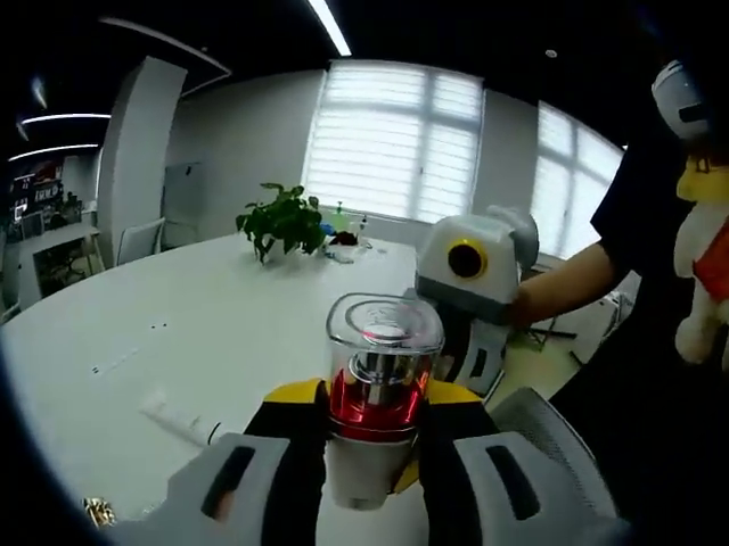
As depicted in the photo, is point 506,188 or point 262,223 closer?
point 262,223

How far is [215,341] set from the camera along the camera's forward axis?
0.42 metres

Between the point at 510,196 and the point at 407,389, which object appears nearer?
the point at 407,389

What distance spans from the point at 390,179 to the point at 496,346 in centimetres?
240.7

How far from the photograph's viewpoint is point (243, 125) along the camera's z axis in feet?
7.34

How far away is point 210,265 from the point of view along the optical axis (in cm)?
81.0

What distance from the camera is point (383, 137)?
221.4cm

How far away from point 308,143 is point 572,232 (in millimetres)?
3242

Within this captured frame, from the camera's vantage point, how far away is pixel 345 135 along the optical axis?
2.25m

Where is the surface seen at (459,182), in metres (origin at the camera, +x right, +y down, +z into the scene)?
(0.924, -0.926, 2.241)

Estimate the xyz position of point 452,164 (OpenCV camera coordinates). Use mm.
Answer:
(853, -1113, 2200)

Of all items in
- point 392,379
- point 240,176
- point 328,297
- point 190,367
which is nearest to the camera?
point 392,379

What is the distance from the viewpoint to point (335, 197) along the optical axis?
7.994 ft

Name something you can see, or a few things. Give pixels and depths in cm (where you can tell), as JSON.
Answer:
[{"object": "white table", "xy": [205, 330], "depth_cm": 44.4}, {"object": "bottle", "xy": [382, 375], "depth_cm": 7.4}, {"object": "white power strip", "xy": [181, 420]}, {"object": "potted plant", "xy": [281, 222], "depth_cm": 85.5}]

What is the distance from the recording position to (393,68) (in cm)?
196.4

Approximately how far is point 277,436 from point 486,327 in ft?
0.48

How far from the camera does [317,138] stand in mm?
2283

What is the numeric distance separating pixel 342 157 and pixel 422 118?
94.8 cm
